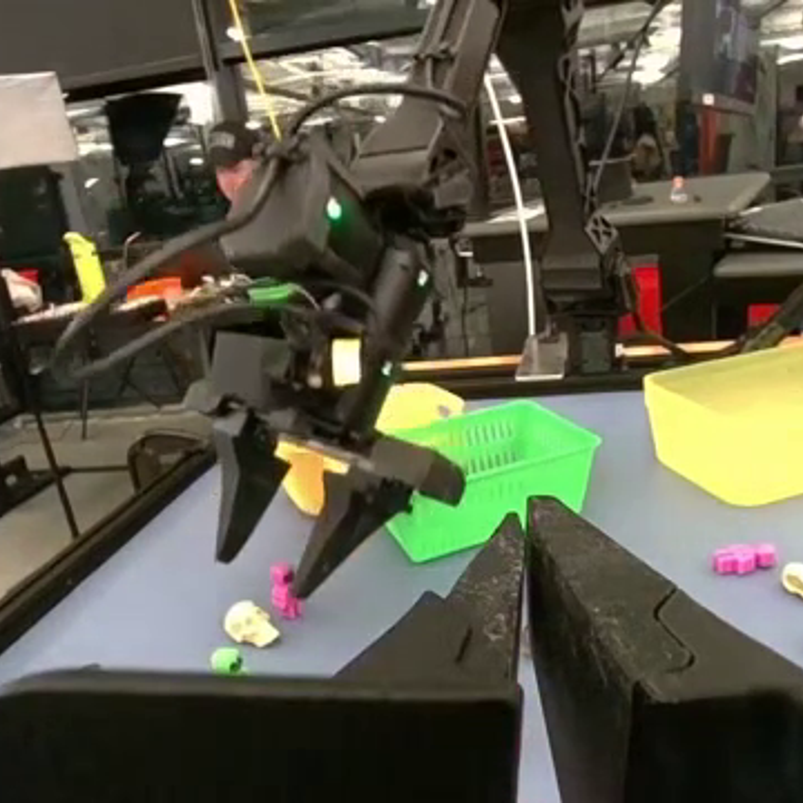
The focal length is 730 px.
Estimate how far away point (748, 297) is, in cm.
100.4
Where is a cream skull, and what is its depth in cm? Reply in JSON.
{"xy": [248, 627], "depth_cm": 40.5}
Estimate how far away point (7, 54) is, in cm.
330.4
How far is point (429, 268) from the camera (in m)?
0.436
